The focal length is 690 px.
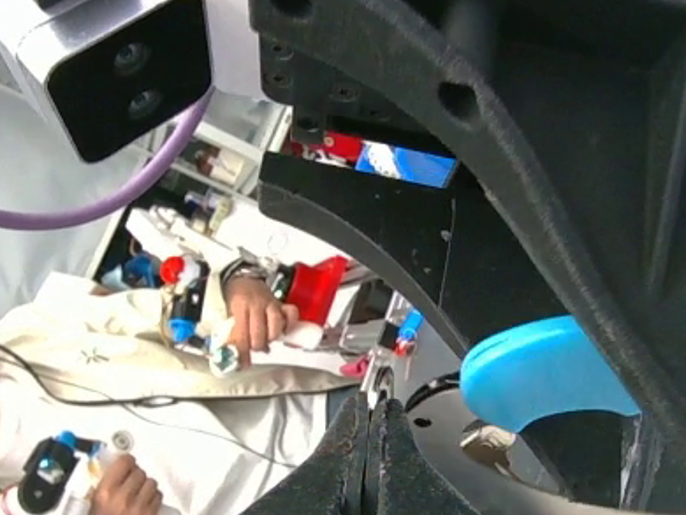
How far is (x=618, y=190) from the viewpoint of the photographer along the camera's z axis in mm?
114

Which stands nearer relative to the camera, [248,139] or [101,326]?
[101,326]

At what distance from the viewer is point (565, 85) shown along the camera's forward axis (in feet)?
0.391

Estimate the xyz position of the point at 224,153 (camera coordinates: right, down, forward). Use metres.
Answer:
(-0.378, -0.330, 2.304)

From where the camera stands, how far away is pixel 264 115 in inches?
94.89

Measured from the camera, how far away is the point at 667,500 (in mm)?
369

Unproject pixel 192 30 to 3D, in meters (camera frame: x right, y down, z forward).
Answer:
(-0.035, -0.053, 0.171)

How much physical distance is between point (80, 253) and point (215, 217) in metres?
0.515

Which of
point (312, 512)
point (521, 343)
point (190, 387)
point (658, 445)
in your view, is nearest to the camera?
point (312, 512)

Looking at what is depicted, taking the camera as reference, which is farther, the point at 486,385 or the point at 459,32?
the point at 486,385

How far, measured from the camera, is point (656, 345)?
4.18 inches

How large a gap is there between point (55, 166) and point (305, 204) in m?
2.573

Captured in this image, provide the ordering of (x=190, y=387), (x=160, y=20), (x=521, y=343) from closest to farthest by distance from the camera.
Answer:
(x=521, y=343) → (x=160, y=20) → (x=190, y=387)

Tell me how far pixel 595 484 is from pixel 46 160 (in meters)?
2.638

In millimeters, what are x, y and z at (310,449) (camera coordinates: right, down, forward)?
(-51, 302, 1076)

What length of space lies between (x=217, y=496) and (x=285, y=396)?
0.185m

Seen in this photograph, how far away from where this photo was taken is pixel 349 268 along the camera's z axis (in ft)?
3.623

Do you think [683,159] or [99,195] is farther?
[99,195]

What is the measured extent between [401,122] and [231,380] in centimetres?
96.9

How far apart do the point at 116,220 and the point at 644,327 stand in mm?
2640

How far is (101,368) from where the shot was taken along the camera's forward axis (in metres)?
1.079

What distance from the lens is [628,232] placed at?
0.112m

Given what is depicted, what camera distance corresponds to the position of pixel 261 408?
1098 millimetres
